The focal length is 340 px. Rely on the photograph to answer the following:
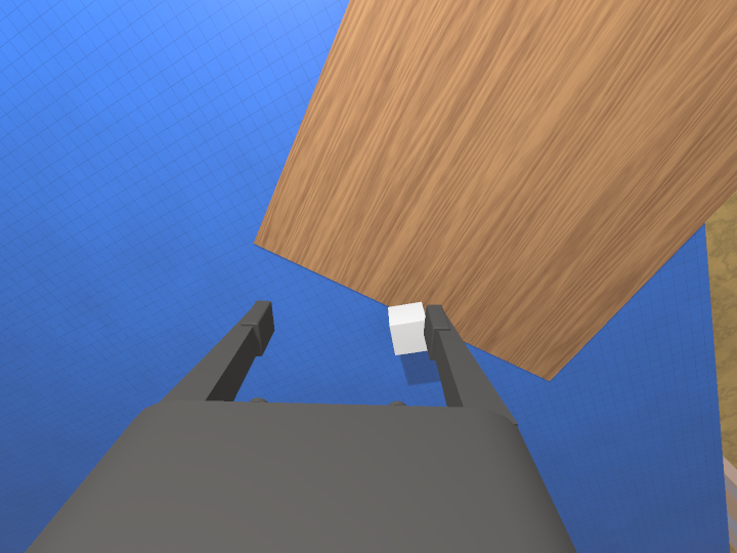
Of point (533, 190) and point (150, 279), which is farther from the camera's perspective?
point (150, 279)

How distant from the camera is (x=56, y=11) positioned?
0.21m

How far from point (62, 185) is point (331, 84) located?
0.22m

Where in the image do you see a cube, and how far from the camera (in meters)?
(407, 328), 0.267 meters

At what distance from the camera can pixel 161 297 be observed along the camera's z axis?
29.4cm

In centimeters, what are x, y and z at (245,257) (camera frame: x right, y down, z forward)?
(-10.1, -1.6, 27.7)

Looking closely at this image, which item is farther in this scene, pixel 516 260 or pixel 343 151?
pixel 516 260

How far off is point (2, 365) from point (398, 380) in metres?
0.39

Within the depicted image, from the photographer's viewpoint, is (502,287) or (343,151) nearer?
(343,151)

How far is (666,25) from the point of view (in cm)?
20.6

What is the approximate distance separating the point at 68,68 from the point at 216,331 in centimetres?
21.4

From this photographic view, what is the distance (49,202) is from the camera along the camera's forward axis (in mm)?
259

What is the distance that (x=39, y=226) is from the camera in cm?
26.8

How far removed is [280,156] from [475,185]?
144mm

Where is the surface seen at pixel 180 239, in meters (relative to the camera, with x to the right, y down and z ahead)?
(-0.151, -0.030, 0.270)

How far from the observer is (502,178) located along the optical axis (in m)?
0.25

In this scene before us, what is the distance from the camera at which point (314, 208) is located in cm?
25.7

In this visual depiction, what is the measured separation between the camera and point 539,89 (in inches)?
8.73
